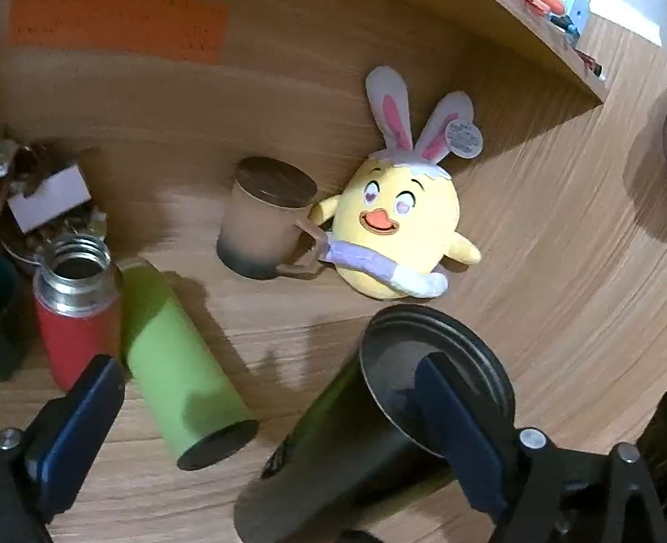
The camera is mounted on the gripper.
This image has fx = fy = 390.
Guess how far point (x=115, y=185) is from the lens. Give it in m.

0.35 meters.

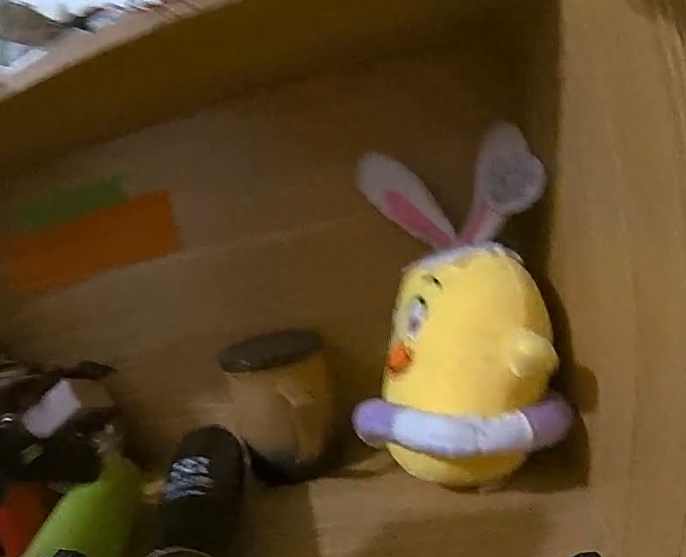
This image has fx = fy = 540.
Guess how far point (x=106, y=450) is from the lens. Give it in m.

0.46 meters.

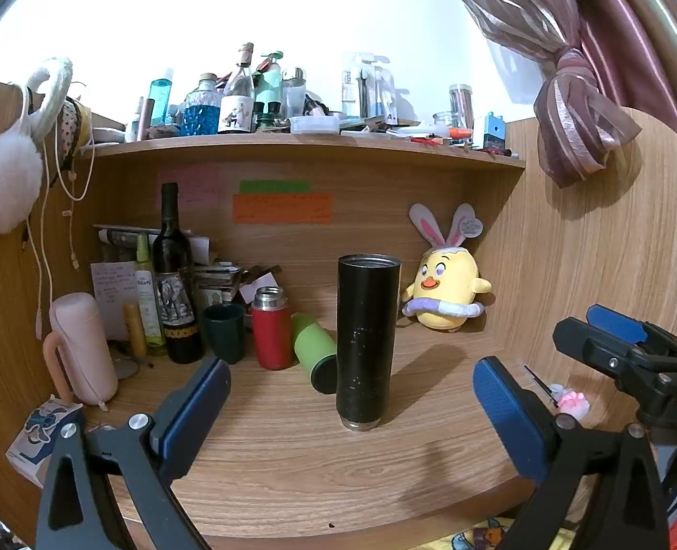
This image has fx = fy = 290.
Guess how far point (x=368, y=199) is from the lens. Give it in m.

0.62 meters.

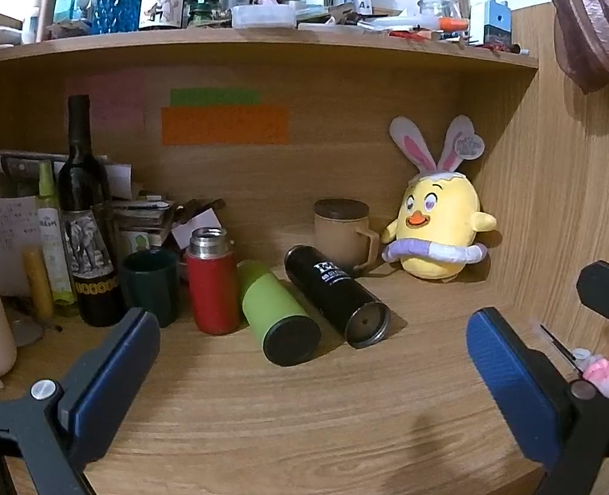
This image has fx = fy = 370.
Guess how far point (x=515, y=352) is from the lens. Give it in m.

0.08 meters.

